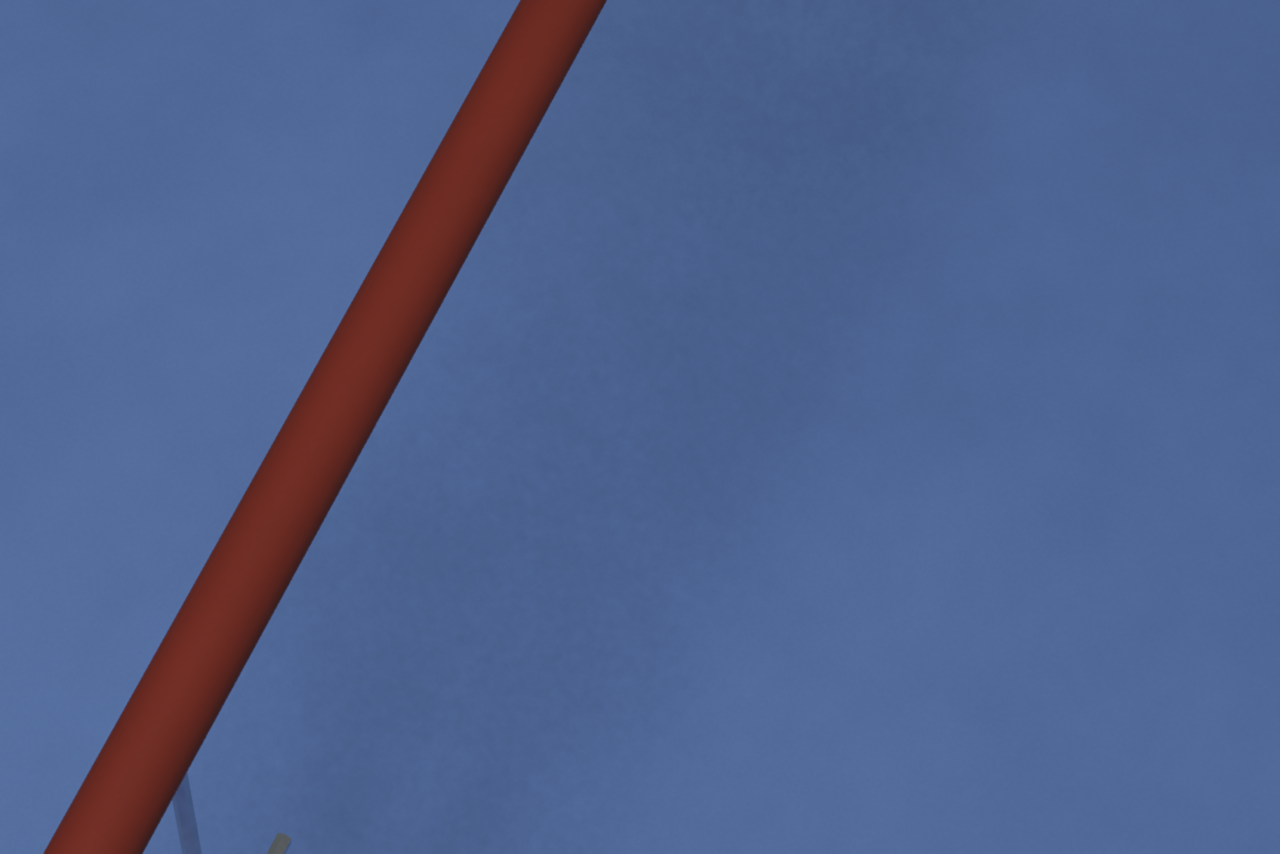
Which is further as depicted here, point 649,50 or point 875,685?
point 649,50

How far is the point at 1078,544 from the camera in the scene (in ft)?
2.479

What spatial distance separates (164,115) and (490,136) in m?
0.243

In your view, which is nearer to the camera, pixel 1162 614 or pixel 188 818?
pixel 188 818

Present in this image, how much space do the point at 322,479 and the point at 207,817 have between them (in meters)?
0.188

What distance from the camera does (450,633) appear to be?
0.746 meters

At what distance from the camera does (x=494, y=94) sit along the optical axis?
23.28 inches

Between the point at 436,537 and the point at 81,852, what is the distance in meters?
0.241

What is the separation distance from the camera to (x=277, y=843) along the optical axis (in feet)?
2.083

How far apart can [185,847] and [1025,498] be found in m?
0.253

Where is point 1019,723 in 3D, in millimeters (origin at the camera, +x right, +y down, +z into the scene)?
(82, 64, 735)

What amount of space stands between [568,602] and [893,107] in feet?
0.499

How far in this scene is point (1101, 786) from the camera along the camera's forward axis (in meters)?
0.728

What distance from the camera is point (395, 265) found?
57.5 centimetres

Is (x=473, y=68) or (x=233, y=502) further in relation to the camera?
(x=473, y=68)

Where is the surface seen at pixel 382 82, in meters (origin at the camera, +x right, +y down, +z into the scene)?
(-0.062, -0.083, 0.817)

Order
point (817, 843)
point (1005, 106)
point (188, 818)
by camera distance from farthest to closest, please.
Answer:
point (1005, 106) → point (817, 843) → point (188, 818)

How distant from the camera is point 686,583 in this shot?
0.751 meters

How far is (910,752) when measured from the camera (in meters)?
0.732

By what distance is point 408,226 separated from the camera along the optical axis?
0.579 meters

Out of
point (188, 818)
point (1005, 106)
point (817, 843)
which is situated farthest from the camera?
point (1005, 106)

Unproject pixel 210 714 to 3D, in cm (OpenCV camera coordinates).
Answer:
(-6.8, 4.6, 54.0)

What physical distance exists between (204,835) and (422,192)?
19.7 centimetres
